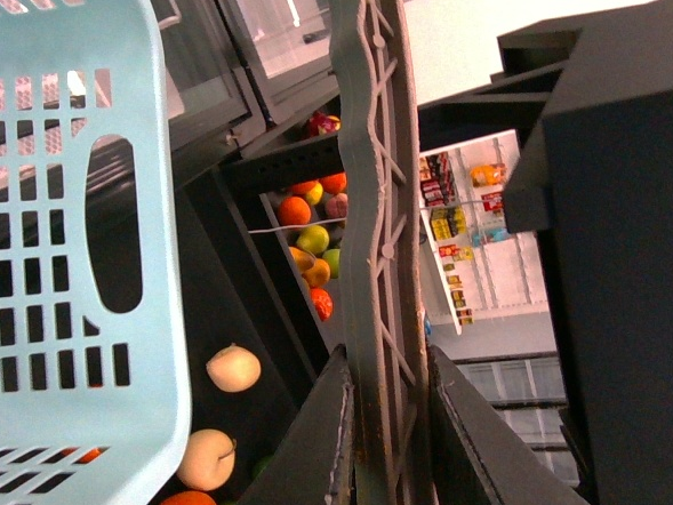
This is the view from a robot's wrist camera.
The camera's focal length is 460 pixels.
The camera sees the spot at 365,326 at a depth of 8.6 cm.
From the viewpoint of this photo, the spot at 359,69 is 9.7 cm away.
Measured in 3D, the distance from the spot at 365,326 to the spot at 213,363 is 73.5 cm.
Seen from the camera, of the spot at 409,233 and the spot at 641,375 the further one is the spot at 641,375.
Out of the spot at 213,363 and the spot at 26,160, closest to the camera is the spot at 26,160.
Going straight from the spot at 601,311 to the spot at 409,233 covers 24.7 cm.
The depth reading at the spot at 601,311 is 28.6 cm.
